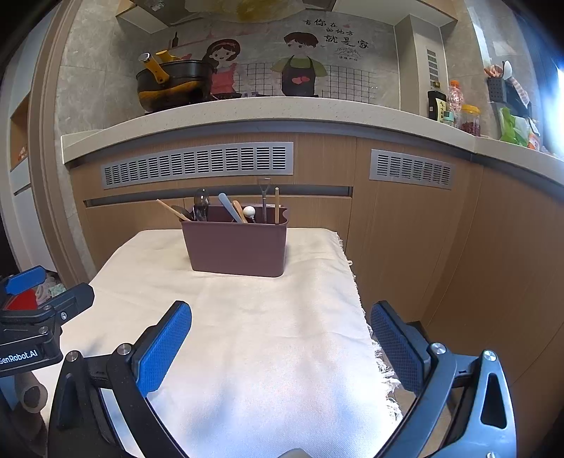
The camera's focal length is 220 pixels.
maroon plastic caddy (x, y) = (236, 245)
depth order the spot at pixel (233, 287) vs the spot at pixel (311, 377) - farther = spot at pixel (233, 287)
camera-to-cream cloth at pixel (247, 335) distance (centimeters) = 26.6
